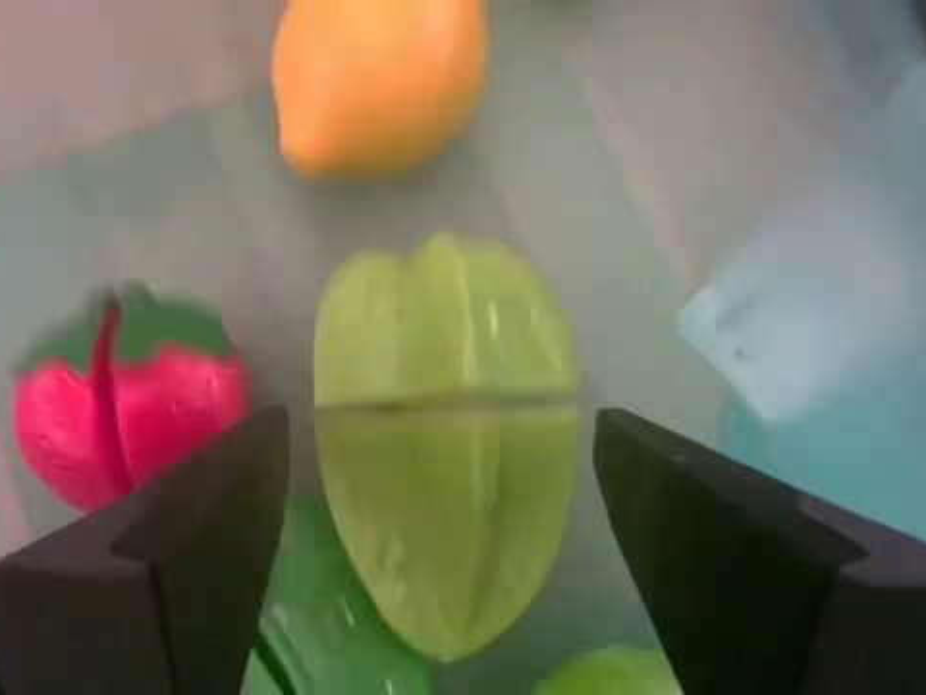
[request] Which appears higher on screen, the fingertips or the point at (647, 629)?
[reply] The fingertips.
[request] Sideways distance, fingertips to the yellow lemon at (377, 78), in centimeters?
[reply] 1.0 centimeters left.
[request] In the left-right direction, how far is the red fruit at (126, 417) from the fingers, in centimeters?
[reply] 5.3 centimeters left.
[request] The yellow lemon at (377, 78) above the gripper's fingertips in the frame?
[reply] Yes.
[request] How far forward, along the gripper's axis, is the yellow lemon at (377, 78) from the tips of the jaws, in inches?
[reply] 1.3 inches.
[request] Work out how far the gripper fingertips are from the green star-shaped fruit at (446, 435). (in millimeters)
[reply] 6 millimeters.
